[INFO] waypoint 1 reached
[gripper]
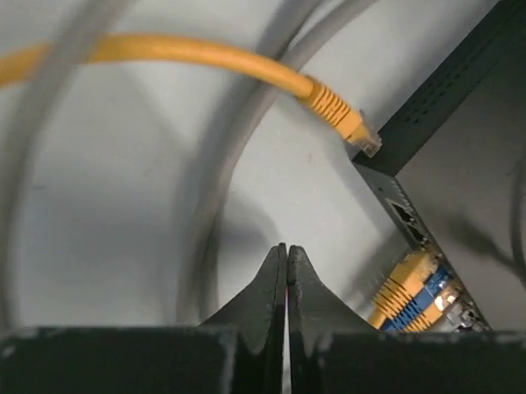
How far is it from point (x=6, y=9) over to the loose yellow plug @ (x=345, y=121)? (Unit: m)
0.106
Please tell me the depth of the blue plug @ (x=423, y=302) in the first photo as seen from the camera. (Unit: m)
0.205
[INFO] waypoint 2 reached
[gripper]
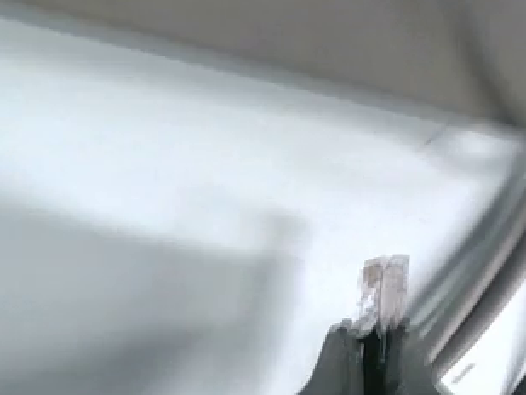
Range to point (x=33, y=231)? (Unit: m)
0.127
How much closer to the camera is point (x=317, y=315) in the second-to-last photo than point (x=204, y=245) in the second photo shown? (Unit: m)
0.059
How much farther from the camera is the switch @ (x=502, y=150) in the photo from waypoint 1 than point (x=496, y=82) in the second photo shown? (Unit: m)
0.028
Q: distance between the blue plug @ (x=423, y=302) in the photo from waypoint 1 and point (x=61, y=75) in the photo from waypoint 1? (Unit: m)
0.180
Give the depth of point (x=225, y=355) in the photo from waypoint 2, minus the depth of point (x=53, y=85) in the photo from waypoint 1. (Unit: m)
0.044
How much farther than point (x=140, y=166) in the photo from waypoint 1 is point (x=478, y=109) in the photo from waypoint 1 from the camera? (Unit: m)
0.030
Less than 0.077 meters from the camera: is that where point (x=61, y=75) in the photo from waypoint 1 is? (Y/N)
N
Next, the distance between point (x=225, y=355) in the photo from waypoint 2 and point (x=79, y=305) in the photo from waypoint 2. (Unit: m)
0.040
